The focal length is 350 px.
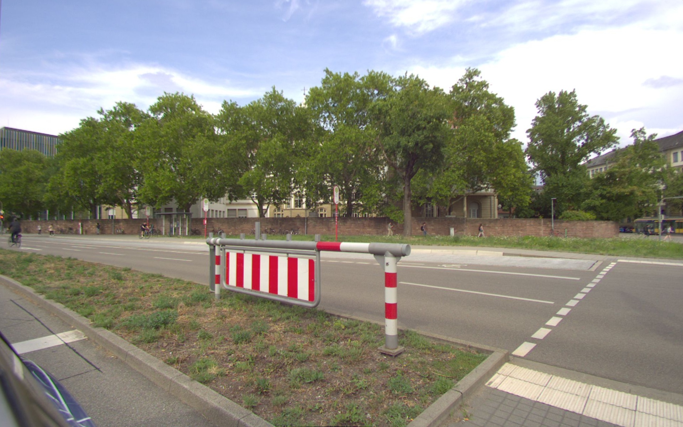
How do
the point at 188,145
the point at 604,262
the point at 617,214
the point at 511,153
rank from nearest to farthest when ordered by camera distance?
the point at 604,262, the point at 511,153, the point at 188,145, the point at 617,214

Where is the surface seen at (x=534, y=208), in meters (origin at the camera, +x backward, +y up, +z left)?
(-72.94, 0.74, -40.69)

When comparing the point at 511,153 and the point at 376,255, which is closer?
the point at 376,255

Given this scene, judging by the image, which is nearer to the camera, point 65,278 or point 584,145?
point 65,278

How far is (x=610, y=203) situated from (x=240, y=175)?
160ft

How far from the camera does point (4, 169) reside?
65.4m

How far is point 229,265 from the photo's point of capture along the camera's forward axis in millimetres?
11128

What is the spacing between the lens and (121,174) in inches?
1787

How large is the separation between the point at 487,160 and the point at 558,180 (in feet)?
85.6

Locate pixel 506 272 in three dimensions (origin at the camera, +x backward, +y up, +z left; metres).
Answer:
(-9.22, -1.50, -4.43)

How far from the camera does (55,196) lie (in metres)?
50.0

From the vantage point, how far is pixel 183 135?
45188 millimetres

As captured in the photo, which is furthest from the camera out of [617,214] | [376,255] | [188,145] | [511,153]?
[617,214]

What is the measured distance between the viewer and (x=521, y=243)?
1781 cm

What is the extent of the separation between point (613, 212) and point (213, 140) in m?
54.0

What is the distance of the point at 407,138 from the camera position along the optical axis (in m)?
22.4

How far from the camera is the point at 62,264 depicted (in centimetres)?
1105

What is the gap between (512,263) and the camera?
11.2 metres

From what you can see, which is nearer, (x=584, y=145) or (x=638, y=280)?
(x=638, y=280)

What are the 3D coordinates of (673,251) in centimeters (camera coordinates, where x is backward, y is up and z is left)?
(-1468, -158, -1395)

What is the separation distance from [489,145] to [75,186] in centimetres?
5043

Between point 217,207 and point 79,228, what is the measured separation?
75.3 ft

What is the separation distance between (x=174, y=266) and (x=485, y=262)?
982 centimetres
